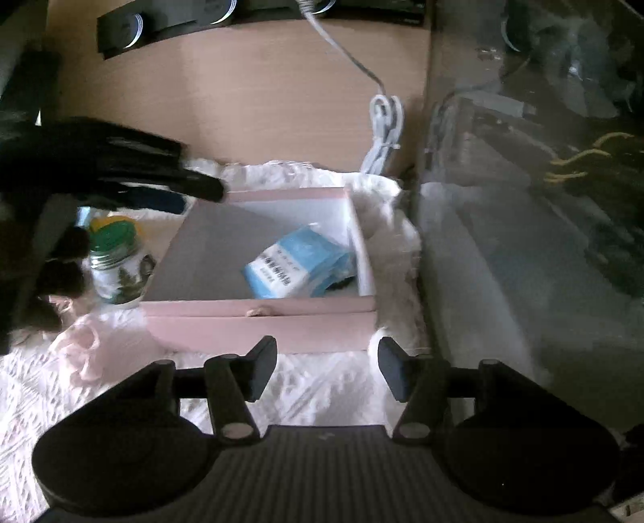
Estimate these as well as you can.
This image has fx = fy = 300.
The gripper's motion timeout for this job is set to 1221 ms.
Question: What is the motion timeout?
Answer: The motion timeout is 1221 ms.

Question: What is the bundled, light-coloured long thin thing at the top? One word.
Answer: Cable

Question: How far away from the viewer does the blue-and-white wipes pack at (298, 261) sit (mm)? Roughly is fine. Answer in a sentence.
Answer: The blue-and-white wipes pack at (298, 261) has a depth from the camera of 281 millimeters.

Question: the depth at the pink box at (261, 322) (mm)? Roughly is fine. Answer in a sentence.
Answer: From the lens, the pink box at (261, 322) is about 227 millimeters away.

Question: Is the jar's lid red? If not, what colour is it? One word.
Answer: Green

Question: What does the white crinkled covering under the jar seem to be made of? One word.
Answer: Fabric

